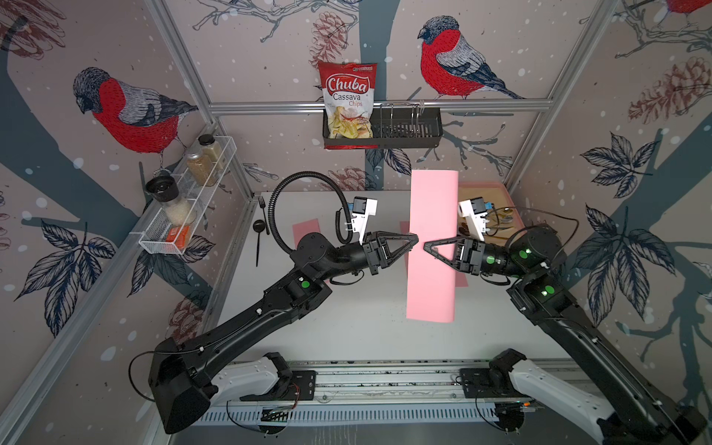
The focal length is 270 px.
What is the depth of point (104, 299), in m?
0.545
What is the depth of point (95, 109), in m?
0.579
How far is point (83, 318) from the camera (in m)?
0.510
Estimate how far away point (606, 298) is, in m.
0.769
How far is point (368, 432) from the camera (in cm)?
68.2
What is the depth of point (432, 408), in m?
0.715
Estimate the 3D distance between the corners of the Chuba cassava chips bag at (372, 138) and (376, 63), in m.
0.226
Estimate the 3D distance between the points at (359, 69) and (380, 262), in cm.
63.0
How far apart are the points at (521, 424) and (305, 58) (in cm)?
120.5
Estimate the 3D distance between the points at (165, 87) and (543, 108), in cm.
121.5
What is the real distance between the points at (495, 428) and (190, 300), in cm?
95.0
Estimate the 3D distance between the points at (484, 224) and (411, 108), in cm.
55.8
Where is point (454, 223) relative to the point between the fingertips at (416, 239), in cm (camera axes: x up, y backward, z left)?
3.2, 0.5, -7.4
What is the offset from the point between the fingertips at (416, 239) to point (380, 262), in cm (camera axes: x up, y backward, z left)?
-4.2, 1.4, 7.1
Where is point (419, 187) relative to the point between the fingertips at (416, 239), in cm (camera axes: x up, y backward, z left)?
10.4, -0.2, -0.7
